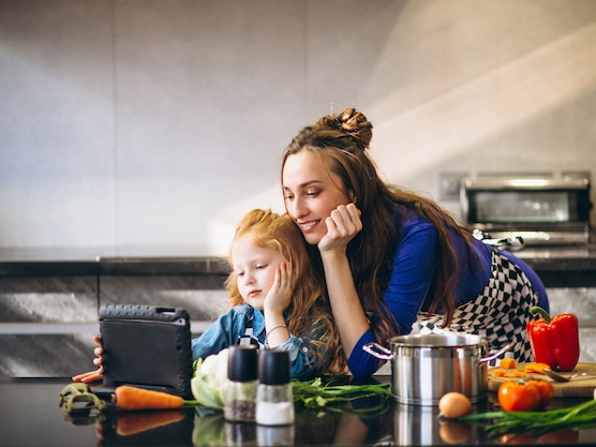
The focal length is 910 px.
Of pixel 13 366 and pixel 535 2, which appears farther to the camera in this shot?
pixel 535 2

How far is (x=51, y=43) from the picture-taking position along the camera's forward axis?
395 centimetres

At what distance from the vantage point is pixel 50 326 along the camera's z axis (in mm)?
3182

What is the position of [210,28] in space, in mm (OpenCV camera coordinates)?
(-376, -839, 3918)

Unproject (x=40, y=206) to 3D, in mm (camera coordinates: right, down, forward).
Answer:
(-1126, -75, 3991)

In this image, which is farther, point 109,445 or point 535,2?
point 535,2

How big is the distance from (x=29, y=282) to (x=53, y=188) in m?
0.86

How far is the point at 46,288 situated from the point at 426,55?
1.84 m

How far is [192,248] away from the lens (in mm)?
3770

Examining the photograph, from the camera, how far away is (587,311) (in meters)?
3.09

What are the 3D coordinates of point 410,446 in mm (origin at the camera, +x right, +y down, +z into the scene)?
(157, 312, 1272)

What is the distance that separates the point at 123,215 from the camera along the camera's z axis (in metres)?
3.98

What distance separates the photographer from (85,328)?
317 centimetres

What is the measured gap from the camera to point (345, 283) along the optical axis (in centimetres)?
195

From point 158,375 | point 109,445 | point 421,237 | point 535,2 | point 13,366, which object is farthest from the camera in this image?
point 535,2

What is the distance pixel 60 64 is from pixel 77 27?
0.18m

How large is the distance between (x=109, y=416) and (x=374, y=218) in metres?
0.82

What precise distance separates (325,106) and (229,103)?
41 centimetres

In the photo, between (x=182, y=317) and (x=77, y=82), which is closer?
(x=182, y=317)

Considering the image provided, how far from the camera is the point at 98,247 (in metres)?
3.96

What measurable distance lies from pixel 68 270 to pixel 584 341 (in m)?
1.78

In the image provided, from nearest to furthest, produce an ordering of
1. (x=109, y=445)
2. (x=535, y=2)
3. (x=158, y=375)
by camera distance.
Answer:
1. (x=109, y=445)
2. (x=158, y=375)
3. (x=535, y=2)

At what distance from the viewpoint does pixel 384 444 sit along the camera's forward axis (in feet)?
4.24
